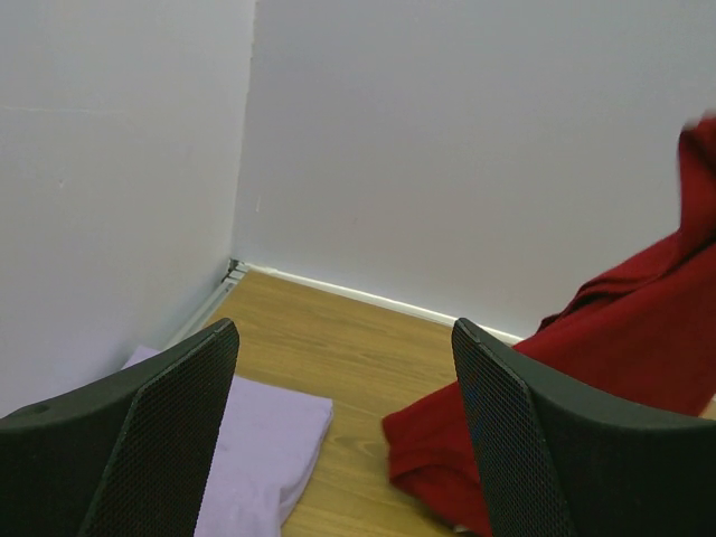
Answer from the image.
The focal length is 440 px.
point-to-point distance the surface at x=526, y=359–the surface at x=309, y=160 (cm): 66.4
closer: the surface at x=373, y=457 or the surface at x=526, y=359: surface at x=526, y=359
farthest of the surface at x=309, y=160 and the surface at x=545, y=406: surface at x=309, y=160
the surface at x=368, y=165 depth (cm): 71.3
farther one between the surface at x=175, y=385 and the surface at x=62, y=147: surface at x=62, y=147
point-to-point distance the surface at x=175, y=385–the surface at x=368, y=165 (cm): 64.6
